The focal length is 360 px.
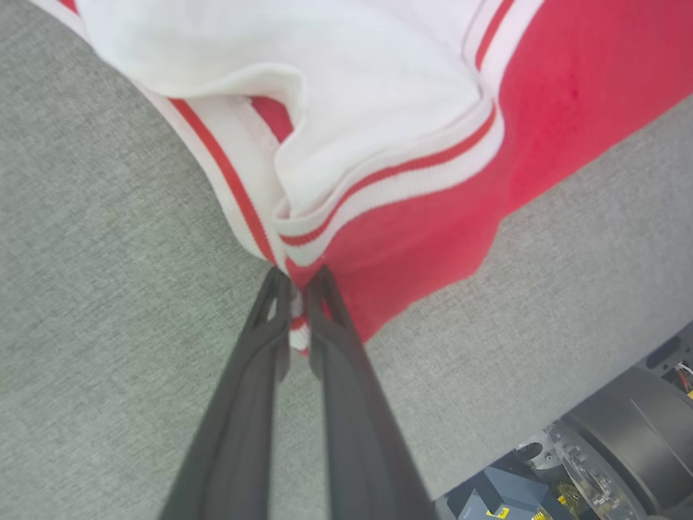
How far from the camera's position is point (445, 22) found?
0.368ft

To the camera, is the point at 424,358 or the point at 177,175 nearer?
the point at 177,175

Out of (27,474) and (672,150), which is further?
(672,150)

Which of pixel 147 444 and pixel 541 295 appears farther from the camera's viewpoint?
pixel 541 295

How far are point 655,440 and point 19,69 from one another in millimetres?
498

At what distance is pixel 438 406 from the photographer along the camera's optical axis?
16.6 cm

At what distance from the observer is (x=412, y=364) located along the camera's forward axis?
0.154m

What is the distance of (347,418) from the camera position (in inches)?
2.53

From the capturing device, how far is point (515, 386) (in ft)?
0.578

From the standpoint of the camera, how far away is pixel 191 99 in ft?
0.329

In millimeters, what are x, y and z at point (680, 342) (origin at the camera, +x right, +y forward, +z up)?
(465, 516, -115)

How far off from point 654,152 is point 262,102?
15.9cm

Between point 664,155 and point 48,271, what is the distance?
242mm

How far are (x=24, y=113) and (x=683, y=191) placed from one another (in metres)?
0.258

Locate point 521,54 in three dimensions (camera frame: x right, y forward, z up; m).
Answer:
(0.058, 0.117, 0.068)

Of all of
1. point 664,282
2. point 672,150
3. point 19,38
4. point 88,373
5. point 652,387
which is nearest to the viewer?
point 19,38

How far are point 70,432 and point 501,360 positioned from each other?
0.595ft

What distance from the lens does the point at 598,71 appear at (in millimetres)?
128

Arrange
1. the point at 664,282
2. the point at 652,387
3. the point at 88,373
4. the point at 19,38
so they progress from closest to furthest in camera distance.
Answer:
the point at 19,38 → the point at 88,373 → the point at 664,282 → the point at 652,387

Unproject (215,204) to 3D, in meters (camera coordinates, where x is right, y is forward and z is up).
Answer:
(-0.044, 0.116, 0.019)

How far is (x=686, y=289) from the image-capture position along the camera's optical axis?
0.186 meters

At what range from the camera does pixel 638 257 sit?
16.7cm
